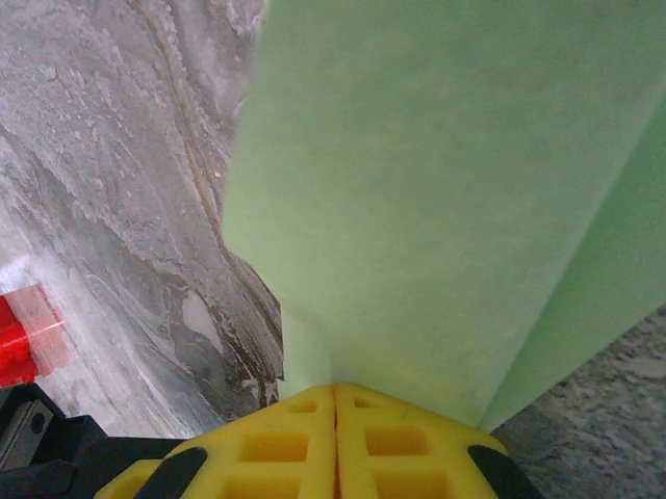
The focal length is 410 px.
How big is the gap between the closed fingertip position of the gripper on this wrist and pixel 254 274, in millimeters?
37

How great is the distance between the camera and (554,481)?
0.065 metres

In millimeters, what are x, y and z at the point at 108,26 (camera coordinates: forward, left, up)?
(108, 61, 60)

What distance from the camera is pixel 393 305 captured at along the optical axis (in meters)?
0.070

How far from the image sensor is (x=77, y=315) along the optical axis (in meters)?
0.232

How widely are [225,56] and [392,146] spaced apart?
1.80 inches

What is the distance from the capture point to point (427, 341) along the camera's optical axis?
6.8cm

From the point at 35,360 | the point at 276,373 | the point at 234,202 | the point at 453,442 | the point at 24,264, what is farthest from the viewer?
the point at 35,360

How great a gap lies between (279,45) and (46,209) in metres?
0.193

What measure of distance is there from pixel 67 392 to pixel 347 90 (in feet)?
1.312

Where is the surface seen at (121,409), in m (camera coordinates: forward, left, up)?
(0.239, 0.126, -0.094)

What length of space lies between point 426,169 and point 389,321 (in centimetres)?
2.8

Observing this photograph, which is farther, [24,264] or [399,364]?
[24,264]

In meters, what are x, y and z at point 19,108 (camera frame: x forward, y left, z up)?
(0.180, 0.141, 0.063)

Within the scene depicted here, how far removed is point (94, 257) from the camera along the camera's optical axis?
0.179 m

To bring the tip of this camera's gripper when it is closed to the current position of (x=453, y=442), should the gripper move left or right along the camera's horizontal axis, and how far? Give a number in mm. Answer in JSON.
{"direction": "right", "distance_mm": 18}

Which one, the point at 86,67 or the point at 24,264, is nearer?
the point at 86,67

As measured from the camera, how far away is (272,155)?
0.243 ft

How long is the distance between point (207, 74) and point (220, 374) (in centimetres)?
9.2

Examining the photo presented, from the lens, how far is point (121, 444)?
111 millimetres

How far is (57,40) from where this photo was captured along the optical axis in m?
0.131

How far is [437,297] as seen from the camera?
0.064m

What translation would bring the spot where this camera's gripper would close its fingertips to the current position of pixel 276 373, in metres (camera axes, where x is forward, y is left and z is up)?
(0.017, 0.017, 0.002)

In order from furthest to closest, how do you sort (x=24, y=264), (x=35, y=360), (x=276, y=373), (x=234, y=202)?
(x=35, y=360) → (x=24, y=264) → (x=276, y=373) → (x=234, y=202)

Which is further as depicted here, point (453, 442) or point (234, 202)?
point (234, 202)

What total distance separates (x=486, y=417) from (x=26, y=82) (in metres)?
0.201

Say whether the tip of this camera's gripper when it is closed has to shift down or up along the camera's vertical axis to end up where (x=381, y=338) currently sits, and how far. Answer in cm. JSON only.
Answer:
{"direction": "up", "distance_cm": 1.9}
